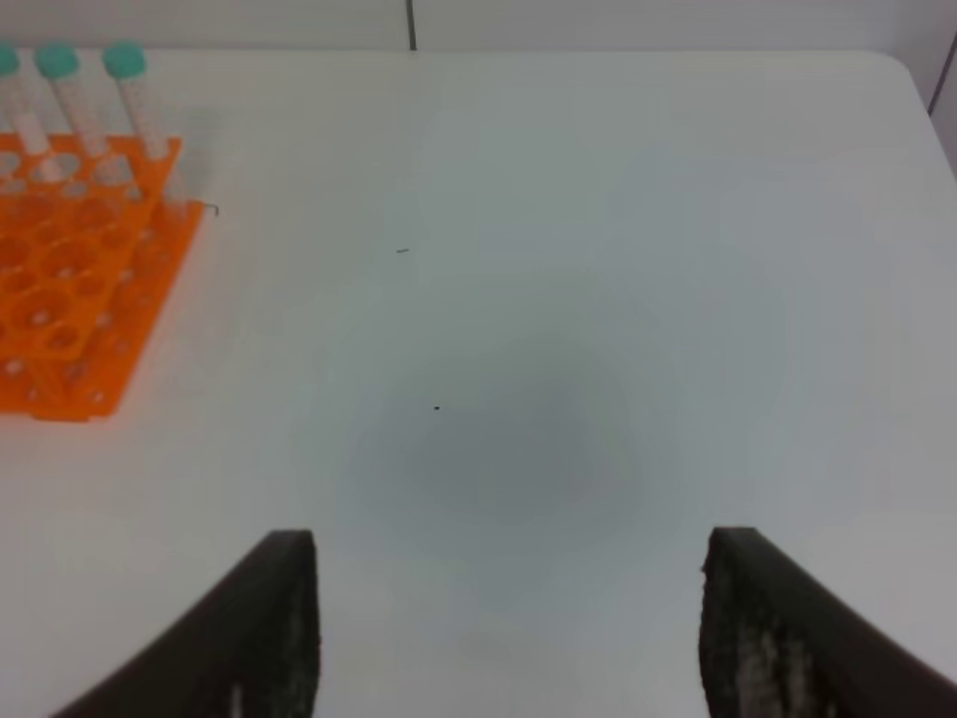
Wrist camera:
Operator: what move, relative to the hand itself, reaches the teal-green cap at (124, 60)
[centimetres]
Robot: left by 17.4; up by 3.3; forward by 40.3
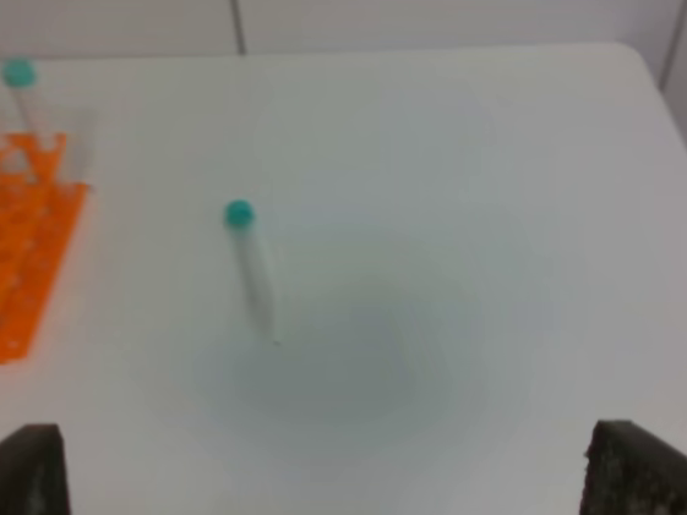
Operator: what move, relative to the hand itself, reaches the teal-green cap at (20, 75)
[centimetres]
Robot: left by 17.3; up by 1.0; forward by 40.6
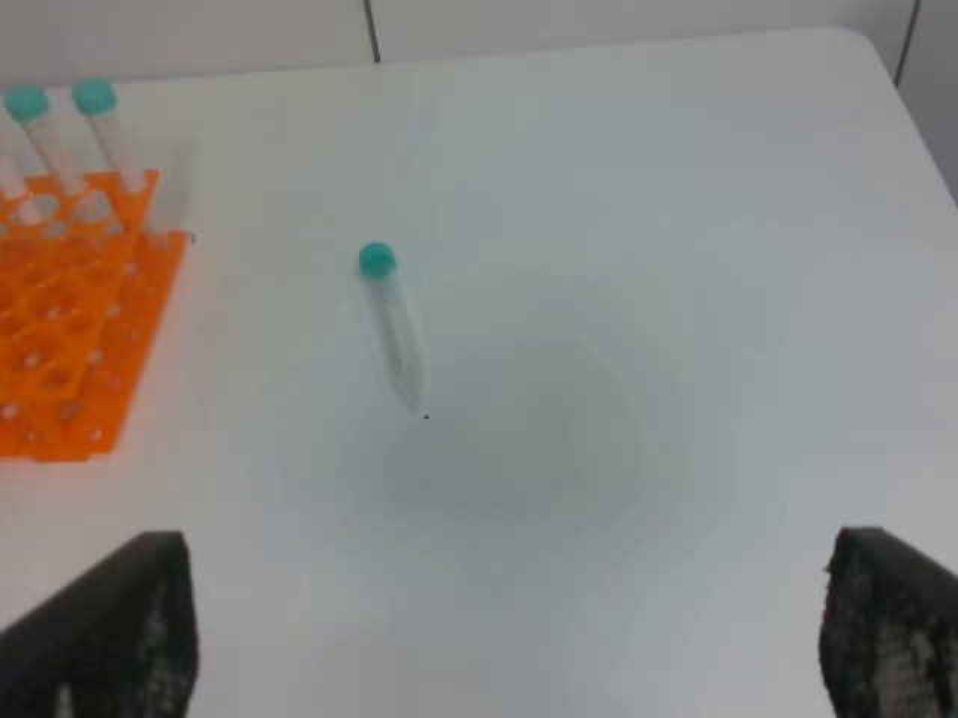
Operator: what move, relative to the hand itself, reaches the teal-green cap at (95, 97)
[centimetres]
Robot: left by 19.0; up by 1.5; forward by 39.8
